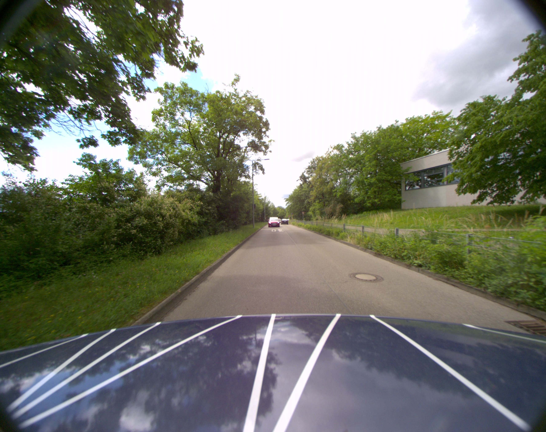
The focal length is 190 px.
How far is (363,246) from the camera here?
8.14 metres

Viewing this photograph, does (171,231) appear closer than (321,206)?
Yes

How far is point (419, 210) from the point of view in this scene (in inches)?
920

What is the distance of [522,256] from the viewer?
2933mm

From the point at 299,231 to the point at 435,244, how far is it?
51.1 ft

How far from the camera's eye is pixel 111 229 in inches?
217

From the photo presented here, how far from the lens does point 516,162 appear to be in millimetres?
11690

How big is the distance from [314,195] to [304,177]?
6.60 m

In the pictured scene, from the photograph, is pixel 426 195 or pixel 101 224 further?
pixel 426 195

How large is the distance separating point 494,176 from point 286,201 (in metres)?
54.0

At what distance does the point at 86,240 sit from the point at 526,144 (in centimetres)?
2180

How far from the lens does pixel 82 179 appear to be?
796cm

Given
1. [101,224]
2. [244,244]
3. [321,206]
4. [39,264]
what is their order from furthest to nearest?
1. [321,206]
2. [244,244]
3. [101,224]
4. [39,264]

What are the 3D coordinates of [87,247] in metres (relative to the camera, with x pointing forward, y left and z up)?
(4.95, 4.80, -0.74)

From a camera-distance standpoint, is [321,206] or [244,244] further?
[321,206]

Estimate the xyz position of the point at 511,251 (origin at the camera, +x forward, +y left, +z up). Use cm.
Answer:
(348, -430, -61)

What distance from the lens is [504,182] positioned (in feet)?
41.8

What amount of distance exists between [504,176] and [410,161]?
20784 millimetres

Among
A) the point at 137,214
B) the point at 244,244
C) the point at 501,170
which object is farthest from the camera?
the point at 501,170

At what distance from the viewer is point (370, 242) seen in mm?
8049

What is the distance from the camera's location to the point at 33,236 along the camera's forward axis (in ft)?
14.1

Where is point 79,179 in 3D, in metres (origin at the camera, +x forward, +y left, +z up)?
(7.94, 8.04, 1.58)

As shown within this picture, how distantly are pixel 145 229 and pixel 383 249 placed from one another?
8.34 metres
